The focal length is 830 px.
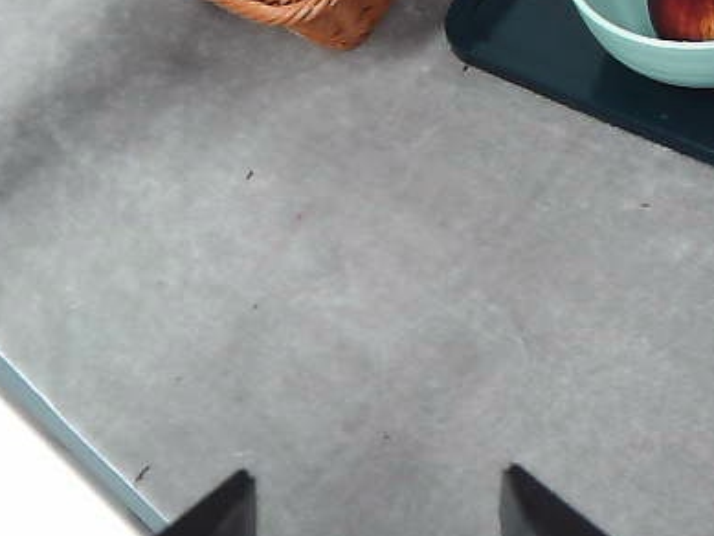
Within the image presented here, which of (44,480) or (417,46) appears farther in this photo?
(417,46)

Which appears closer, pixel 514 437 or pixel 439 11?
pixel 514 437

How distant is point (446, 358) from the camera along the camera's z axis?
343mm

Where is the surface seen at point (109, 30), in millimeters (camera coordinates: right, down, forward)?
(-153, -147, 524)

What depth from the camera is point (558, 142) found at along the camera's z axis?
0.369 metres

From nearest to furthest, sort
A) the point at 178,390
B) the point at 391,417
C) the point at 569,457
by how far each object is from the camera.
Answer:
1. the point at 569,457
2. the point at 391,417
3. the point at 178,390

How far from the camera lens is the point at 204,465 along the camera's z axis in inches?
14.29

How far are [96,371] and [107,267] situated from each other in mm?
59

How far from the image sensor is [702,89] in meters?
0.351

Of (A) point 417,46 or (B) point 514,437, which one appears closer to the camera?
(B) point 514,437

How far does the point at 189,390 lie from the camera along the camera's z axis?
38.3 centimetres

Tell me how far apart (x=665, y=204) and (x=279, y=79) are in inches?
8.49

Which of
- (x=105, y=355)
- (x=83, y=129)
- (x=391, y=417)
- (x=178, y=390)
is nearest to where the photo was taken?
(x=391, y=417)

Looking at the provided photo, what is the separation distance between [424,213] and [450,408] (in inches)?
3.71

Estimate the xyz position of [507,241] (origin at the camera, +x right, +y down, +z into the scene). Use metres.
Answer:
(0.065, -0.012, 0.357)

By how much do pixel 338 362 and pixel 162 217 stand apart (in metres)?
0.140

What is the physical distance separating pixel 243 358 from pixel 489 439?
122 mm

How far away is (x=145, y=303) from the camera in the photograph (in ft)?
1.365

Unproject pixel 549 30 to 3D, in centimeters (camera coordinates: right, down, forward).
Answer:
(9.1, -11.3, 39.5)

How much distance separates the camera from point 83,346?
41.9 cm

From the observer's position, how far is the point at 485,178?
14.76 inches

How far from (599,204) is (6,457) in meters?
0.304

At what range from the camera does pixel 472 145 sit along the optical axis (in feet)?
1.265
